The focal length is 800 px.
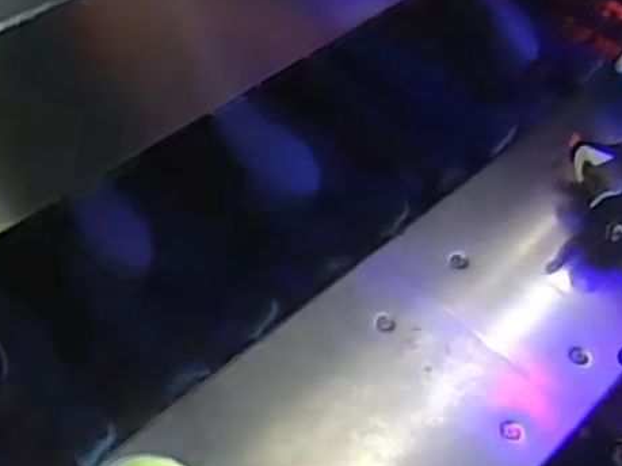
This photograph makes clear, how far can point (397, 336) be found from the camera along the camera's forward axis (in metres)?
0.727

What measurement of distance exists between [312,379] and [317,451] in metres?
0.064

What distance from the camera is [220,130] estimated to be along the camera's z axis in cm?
83.1

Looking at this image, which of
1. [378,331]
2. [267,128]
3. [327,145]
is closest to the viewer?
[378,331]

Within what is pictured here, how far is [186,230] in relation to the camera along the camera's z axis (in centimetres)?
82.5

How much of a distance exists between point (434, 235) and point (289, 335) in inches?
7.66

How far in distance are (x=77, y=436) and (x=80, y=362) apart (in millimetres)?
70

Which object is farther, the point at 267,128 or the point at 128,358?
the point at 267,128

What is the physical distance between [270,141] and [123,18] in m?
0.192

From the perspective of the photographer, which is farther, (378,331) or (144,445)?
(378,331)

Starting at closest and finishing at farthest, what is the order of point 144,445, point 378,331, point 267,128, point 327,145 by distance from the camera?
point 144,445 < point 378,331 < point 267,128 < point 327,145

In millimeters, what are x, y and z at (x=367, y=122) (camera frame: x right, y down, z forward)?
(72, -141, 1043)

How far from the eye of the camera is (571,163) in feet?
2.816

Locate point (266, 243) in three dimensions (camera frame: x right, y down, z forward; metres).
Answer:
(-0.049, 0.012, 0.864)

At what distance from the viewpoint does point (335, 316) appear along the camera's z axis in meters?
0.729

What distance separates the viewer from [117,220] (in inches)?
30.88

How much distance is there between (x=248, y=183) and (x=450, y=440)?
343mm

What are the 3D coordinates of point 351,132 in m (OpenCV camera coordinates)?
(0.052, -0.129, 1.047)

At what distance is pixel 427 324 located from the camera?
0.737m

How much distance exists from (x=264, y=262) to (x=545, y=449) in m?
0.344

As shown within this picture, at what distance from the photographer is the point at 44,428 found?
0.719 meters

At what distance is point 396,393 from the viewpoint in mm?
692

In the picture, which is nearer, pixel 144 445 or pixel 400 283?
pixel 144 445
